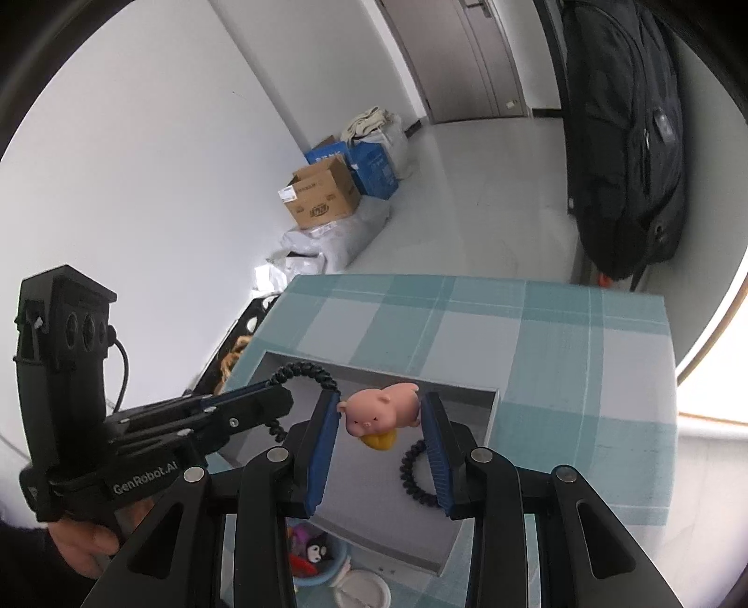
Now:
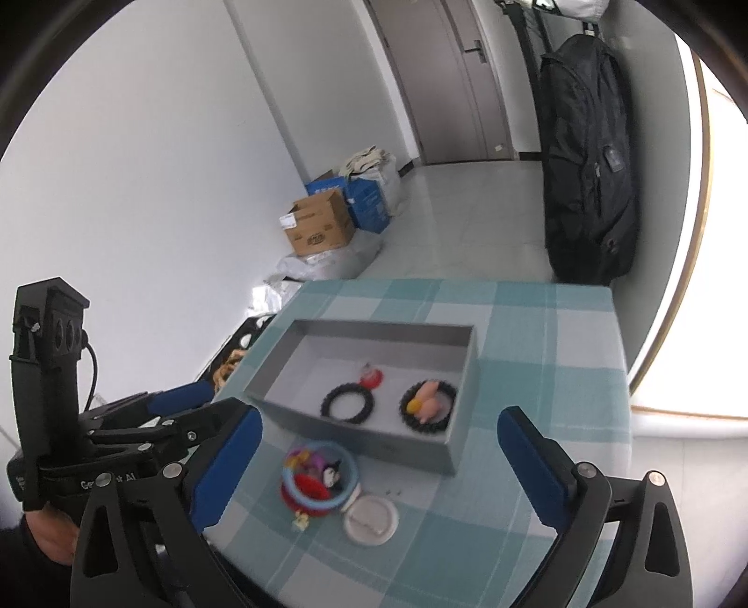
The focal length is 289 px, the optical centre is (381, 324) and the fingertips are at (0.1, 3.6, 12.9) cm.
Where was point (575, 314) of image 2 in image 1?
[624, 336]
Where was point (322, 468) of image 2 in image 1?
[305, 544]
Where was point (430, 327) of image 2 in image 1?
[441, 387]
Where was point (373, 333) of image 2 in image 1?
[364, 377]
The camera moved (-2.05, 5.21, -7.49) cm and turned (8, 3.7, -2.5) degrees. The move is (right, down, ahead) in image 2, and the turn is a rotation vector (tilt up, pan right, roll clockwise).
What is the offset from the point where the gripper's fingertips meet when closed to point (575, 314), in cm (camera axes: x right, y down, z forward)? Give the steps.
Same point in image 1: (624, 336)
Lens distortion: too large to triangulate
Estimated depth: about 24.9 cm
Right of the camera: about 20.1 cm
Down from the camera: about -1.1 cm
Offset = (right, down, depth) - fingertips = (20.1, -1.1, 24.9) - (0.1, 3.6, 12.9) = (20.0, -4.7, 12.0) cm
If I closed now, would that point be between the fingertips? no
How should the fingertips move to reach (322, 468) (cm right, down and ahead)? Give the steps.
Same point in image 1: (305, 544)
Lens distortion: too large to triangulate
Estimated depth: about 19.4 cm
Right of the camera: about -4.4 cm
Down from the camera: about 10.7 cm
Offset = (right, down, depth) - fingertips = (-4.4, 10.7, 19.4) - (0.1, 3.6, 12.9) = (-4.5, 7.1, 6.5) cm
If I closed now, would that point be between the fingertips? no
